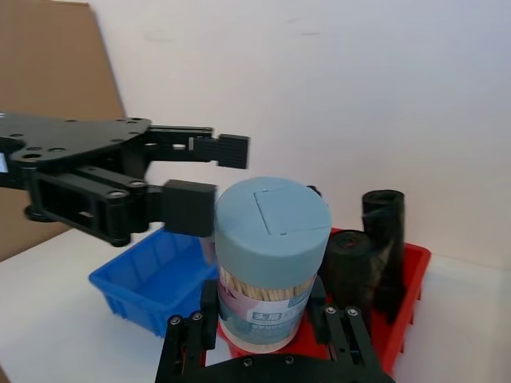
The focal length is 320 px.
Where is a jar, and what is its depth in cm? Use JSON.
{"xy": [272, 221], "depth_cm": 11.8}
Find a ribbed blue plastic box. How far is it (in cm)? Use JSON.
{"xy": [152, 283], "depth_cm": 53.5}
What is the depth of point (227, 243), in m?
0.11
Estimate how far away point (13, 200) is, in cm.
67.8
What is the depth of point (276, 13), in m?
0.50
